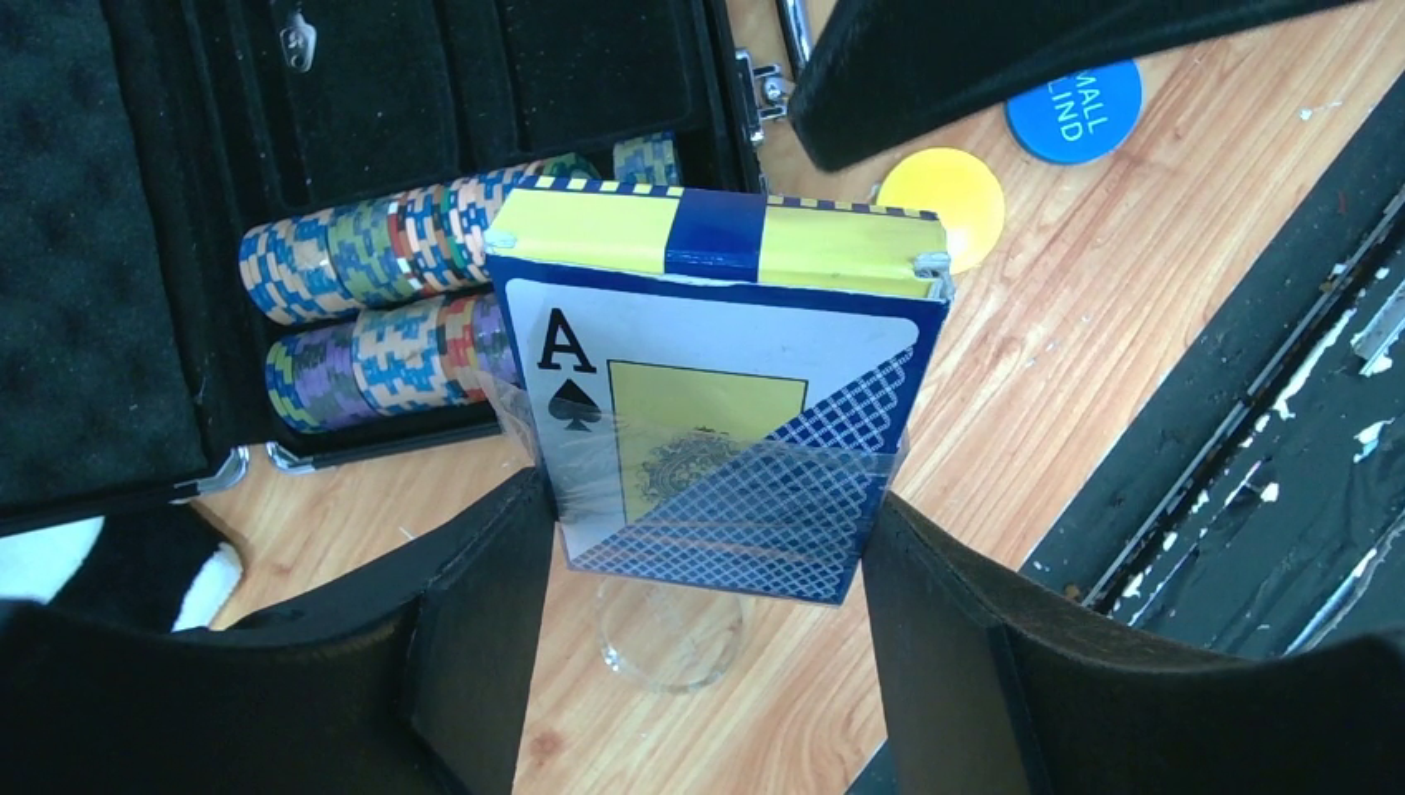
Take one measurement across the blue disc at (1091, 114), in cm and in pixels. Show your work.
Actual size ≈ 4.8 cm
Edges: (1017, 139), (1140, 98)
Size in the image = √((1140 − 1017)² + (139 − 98)²) = 130 px
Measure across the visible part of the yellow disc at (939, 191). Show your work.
Actual size ≈ 4.8 cm
Edges: (904, 159), (995, 242)
Size in the image = √((995 − 904)² + (242 − 159)²) = 123 px
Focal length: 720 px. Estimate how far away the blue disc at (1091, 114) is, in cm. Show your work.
Depth = focal length × actual size ÷ size in the image = 720 × 4.8 ÷ 130 = 26.6 cm
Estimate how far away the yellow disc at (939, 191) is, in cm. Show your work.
Depth = focal length × actual size ÷ size in the image = 720 × 4.8 ÷ 123 = 28.1 cm
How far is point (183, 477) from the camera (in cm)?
26.3
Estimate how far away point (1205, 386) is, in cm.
28.8
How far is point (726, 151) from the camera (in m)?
0.25
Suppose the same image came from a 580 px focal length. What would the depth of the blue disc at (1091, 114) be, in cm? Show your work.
Depth = focal length × actual size ÷ size in the image = 580 × 4.8 ÷ 130 = 21.4 cm
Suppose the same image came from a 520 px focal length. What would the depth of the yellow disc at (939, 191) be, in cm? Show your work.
Depth = focal length × actual size ÷ size in the image = 520 × 4.8 ÷ 123 = 20.3 cm
